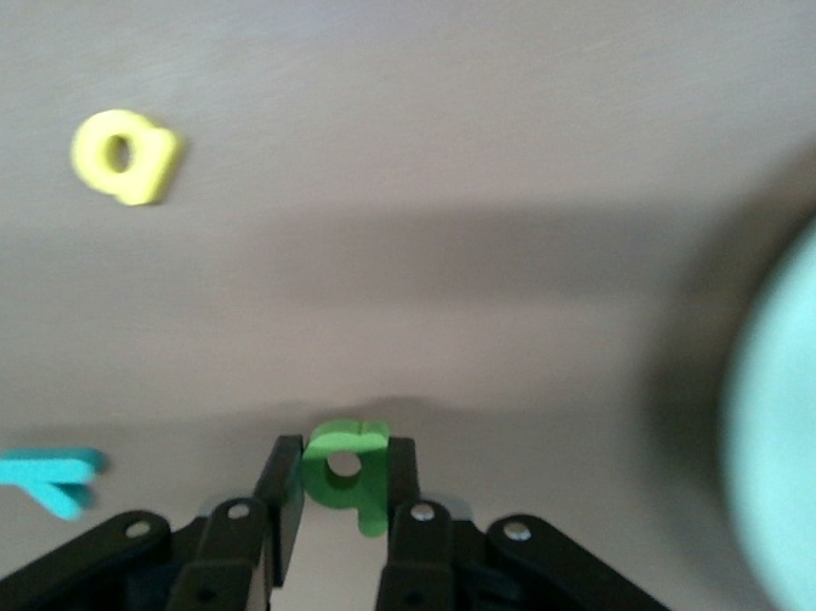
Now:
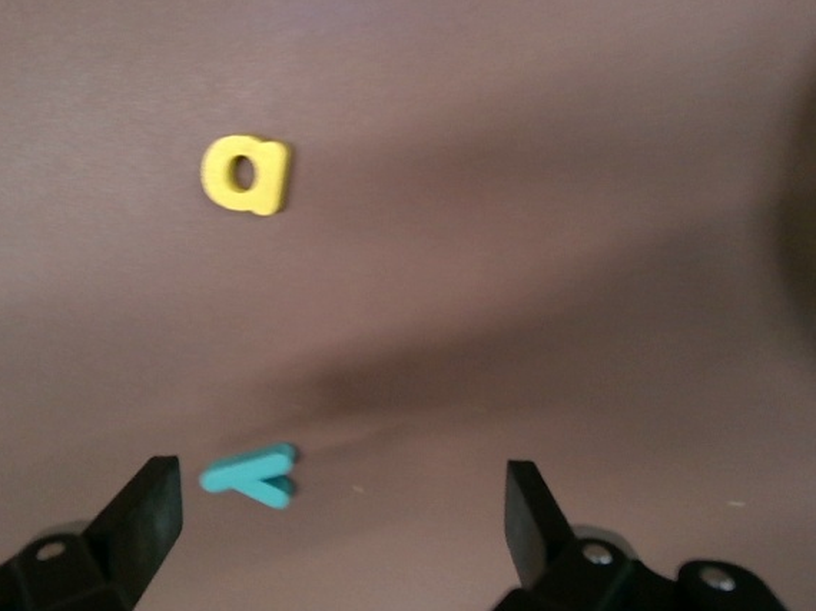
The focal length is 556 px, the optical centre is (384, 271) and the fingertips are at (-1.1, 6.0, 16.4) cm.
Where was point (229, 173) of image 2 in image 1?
[103, 151]
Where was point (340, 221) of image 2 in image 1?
[216, 232]
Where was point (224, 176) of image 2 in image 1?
[95, 152]
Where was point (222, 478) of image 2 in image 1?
[8, 471]
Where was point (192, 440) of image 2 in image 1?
out of view
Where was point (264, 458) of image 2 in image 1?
[62, 461]
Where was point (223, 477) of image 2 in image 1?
[9, 470]
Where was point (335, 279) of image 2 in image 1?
[194, 292]
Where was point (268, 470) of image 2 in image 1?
[62, 475]
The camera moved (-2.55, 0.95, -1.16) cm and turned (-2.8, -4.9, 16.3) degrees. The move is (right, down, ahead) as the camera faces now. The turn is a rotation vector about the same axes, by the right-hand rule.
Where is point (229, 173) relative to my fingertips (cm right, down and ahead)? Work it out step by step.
Match in image 1: (103, 151)
Lens distortion: small
Corrected for the turn = (103, 151) rotated by (2.8, 4.9, -16.3) degrees = (133, 203)
Disparity in x = 133 - 229 = -96 px
Pixels from centre = 133 - 384 = -251 px
Depth = (focal length * move right - pixels from centre * move ahead) / disparity = (556 * (-2.55) - (-251) * (-1.16)) / (-96) = (-1417.8 - 291.16) / (-96) = -1708.96 / (-96) = 17.8 cm
Right of the camera = (x - centre x) * depth / focal length = (229 - 384) * 17.8 / 556 = -5.0 cm
Down from the camera = (y - centre y) * depth / focal length = (173 - 271) * 17.8 / 556 = -3.1 cm
From the fingertips = (right, down, depth) - fingertips = (-5.0, -3.1, 17.8) - (-1.1, 6.0, 16.4) = (-3.9, -9.1, 1.4) cm
Between the fingers? no
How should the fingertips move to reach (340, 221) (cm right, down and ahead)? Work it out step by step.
Match in image 1: (216, 232)
Lens distortion: small
Corrected for the turn = (216, 232) rotated by (2.8, 4.9, -16.3) degrees = (258, 247)
Disparity in x = 258 - 340 = -82 px
Pixels from centre = 258 - 384 = -126 px
Depth = (focal length * move right - pixels from centre * move ahead) / disparity = (556 * (-2.55) - (-126) * (-1.16)) / (-82) = (-1417.8 - 146.16) / (-82) = -1563.96 / (-82) = 19.1 cm
Right of the camera = (x - centre x) * depth / focal length = (340 - 384) * 19.1 / 556 = -1.5 cm
Down from the camera = (y - centre y) * depth / focal length = (221 - 271) * 19.1 / 556 = -1.7 cm
From the fingertips = (right, down, depth) - fingertips = (-1.5, -1.7, 19.1) - (-1.1, 6.0, 16.4) = (-0.4, -7.7, 2.7) cm
Between the fingers? no
